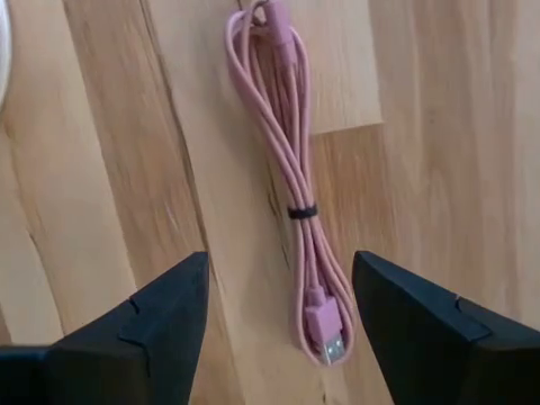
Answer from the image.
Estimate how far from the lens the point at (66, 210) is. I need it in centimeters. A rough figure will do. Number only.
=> 19
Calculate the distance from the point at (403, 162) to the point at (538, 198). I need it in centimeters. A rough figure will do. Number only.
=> 6
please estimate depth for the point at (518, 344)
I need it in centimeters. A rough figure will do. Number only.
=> 6
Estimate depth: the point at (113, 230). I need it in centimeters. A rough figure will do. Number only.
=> 19
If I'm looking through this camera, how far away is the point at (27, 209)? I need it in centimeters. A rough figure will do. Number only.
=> 19
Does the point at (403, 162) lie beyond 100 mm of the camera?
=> Yep.
